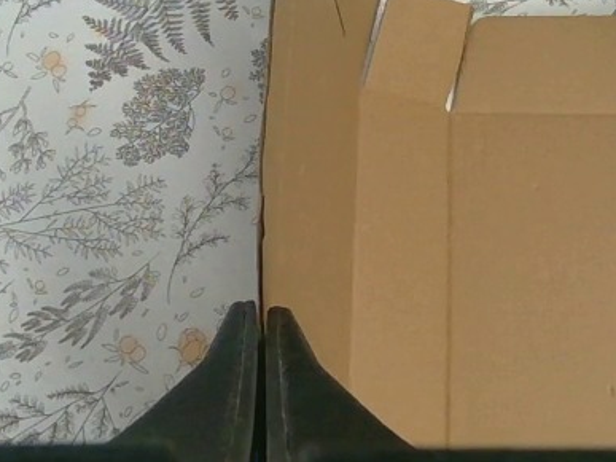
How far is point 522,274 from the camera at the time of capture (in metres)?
0.374

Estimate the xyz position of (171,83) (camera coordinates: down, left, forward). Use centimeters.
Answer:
(-9.3, 8.7, 42.8)

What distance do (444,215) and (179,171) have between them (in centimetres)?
16.0

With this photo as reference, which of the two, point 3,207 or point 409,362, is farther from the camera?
point 3,207

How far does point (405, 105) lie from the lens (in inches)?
15.56

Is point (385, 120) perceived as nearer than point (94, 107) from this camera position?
Yes

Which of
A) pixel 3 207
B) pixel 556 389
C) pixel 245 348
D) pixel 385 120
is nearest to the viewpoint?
pixel 245 348

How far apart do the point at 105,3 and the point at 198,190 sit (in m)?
0.146

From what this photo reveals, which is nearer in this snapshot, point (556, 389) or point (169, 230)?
point (556, 389)

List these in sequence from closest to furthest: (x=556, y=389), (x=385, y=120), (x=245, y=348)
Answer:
1. (x=245, y=348)
2. (x=556, y=389)
3. (x=385, y=120)

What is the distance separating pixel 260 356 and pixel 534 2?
37.3 cm

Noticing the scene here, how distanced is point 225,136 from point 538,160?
0.599 feet

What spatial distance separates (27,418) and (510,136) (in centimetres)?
32.1

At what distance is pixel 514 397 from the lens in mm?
360

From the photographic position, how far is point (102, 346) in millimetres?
395

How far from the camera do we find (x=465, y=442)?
1.167 feet

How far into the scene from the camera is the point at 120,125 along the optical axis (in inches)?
16.72

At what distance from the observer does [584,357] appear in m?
0.363

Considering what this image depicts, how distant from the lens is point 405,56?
402mm

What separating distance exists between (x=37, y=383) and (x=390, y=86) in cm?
26.9

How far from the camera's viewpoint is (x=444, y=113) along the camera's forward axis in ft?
1.295

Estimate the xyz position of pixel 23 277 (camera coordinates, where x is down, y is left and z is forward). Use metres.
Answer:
(0.029, 0.174, 0.409)

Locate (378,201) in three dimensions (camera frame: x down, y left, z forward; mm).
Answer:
(-16, -38, 382)
